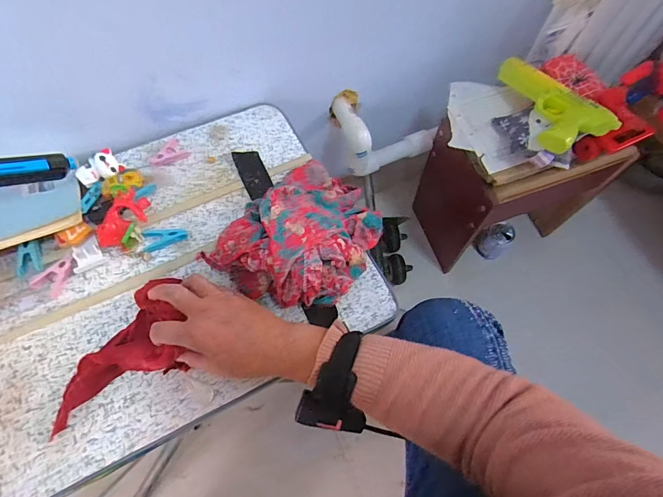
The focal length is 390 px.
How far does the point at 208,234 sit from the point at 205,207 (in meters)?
0.04

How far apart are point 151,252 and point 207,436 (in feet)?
1.60

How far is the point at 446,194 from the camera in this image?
2.717 feet

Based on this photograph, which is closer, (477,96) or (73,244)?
(73,244)

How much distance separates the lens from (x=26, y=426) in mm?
409

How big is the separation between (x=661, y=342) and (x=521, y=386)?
91.1cm

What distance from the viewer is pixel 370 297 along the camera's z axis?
483 millimetres

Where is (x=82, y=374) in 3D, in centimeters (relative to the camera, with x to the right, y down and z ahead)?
(-26.2, 13.2, 41.7)

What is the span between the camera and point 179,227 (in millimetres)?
520

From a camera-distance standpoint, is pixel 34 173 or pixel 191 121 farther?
pixel 191 121

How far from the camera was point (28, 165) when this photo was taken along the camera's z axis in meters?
0.45

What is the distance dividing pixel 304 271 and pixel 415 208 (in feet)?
2.05

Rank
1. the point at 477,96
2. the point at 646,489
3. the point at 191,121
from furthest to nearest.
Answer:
the point at 477,96 → the point at 191,121 → the point at 646,489

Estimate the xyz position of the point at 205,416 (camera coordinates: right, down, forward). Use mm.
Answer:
(-136, 182, 425)

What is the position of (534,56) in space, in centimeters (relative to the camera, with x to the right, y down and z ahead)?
(38.9, -36.9, 73.3)

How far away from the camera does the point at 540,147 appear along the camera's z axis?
57.3 centimetres

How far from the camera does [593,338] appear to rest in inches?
43.43

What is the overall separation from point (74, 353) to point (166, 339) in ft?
0.46

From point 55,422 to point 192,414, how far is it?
0.14 meters

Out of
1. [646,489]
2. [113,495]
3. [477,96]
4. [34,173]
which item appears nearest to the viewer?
[646,489]

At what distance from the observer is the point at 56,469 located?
0.39m

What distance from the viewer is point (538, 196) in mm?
854

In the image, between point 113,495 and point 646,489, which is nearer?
point 646,489
